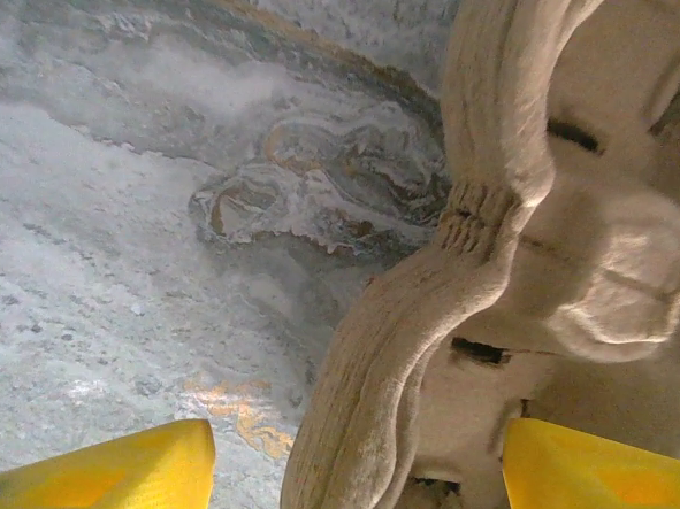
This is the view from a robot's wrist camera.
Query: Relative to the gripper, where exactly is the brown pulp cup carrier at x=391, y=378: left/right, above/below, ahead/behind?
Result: The end effector reaches the brown pulp cup carrier at x=391, y=378 with its fingertips after moving 0.6 centimeters to the right, 1.6 centimeters up and 0.2 centimeters forward.
